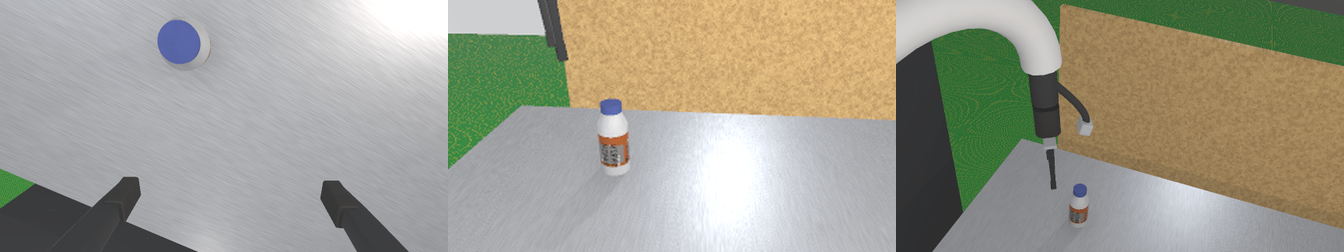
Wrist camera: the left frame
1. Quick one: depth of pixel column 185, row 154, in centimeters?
~31.2 cm
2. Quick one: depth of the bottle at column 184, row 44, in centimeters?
~17.2 cm
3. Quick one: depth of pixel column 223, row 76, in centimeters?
~28.6 cm
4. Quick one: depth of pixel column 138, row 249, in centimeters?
~61.5 cm
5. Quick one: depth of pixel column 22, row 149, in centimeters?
~30.3 cm
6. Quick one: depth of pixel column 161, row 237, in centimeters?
~68.6 cm
